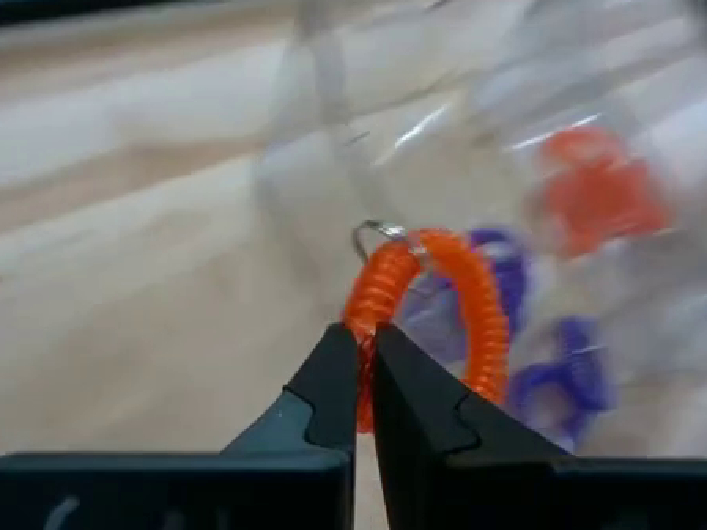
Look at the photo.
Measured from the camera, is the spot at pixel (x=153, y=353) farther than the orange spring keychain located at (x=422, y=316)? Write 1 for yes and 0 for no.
0

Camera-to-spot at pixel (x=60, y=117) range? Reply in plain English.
9 in, roughly.

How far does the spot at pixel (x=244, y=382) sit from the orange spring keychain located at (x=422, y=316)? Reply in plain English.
Roughly 4 in.

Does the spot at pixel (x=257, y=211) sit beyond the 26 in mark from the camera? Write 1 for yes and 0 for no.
0

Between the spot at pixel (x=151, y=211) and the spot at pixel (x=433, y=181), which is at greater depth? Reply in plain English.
My answer is the spot at pixel (x=433, y=181).

